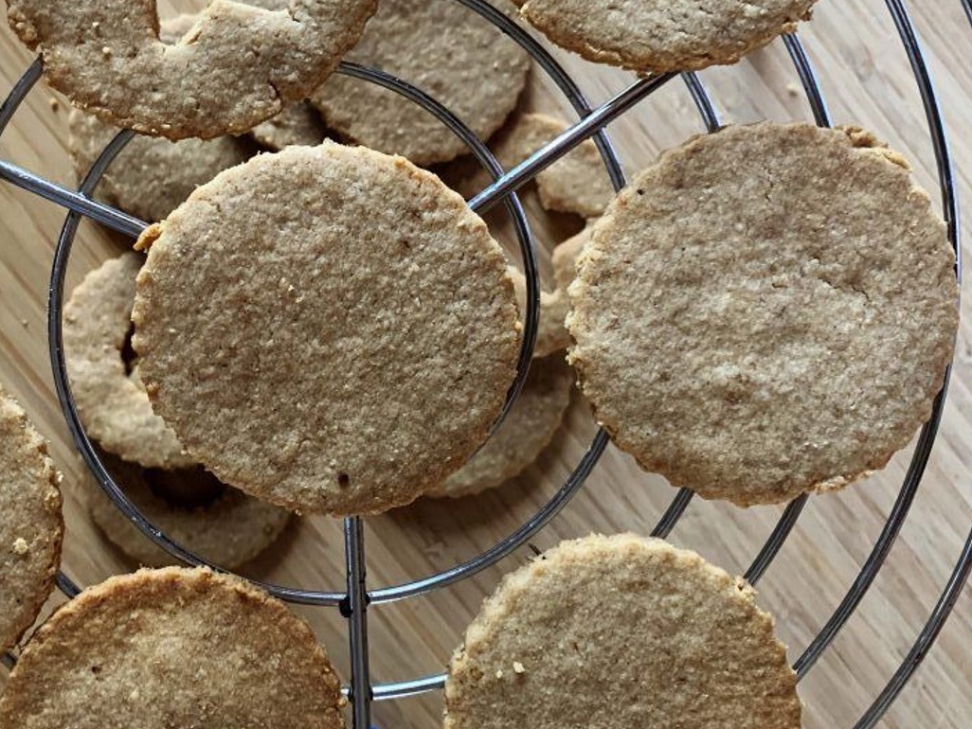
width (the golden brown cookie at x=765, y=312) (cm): 6.7
